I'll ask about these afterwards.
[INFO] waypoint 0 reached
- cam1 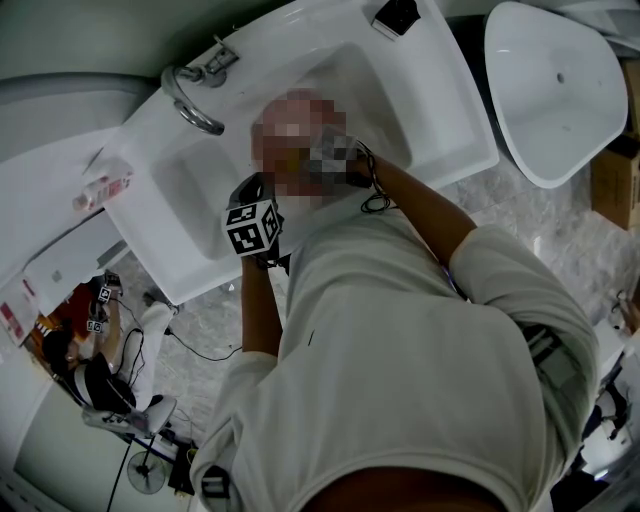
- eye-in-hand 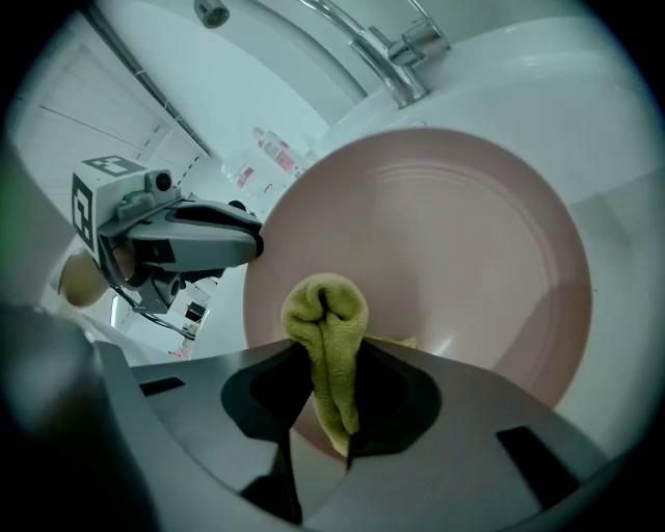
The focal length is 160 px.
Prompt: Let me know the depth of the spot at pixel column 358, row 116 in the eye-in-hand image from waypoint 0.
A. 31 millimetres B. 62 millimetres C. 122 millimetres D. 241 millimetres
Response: D

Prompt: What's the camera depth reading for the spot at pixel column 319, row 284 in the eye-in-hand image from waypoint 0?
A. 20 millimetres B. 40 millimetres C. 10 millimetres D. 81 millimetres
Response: D

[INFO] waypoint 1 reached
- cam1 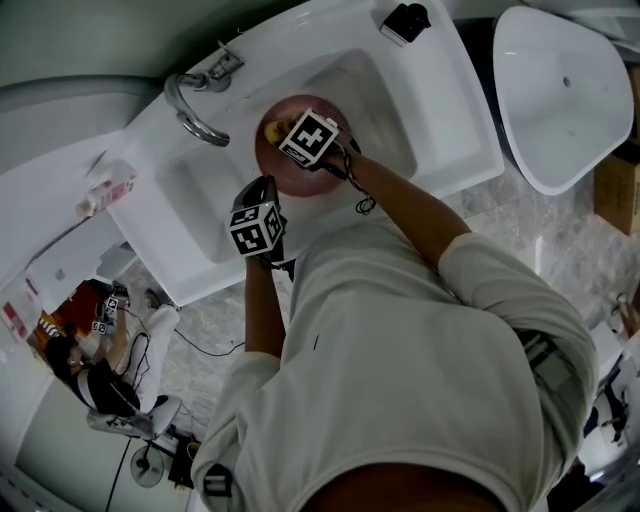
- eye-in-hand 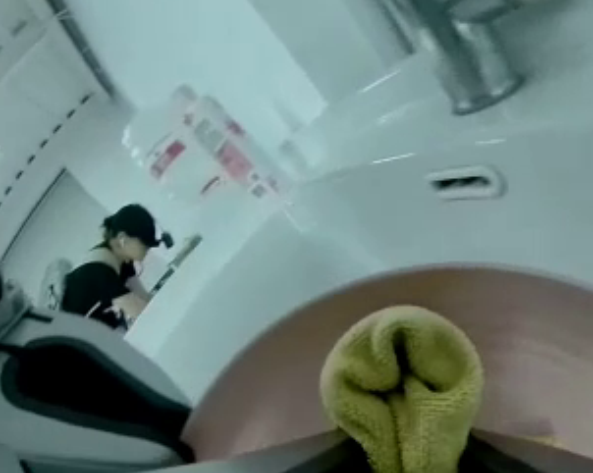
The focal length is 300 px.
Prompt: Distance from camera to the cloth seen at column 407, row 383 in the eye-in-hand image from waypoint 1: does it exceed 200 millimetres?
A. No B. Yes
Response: A

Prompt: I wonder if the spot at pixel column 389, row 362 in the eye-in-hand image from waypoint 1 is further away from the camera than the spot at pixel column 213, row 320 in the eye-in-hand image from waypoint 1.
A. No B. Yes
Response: A

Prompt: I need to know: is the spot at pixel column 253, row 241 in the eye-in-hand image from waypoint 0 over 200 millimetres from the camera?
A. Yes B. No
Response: B

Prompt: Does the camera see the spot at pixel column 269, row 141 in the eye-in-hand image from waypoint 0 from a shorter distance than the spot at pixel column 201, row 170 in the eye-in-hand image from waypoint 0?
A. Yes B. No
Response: A

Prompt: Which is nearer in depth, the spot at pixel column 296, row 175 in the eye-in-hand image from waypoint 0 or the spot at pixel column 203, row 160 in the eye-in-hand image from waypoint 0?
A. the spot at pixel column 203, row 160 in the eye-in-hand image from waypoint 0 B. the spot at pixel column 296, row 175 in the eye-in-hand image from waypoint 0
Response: B

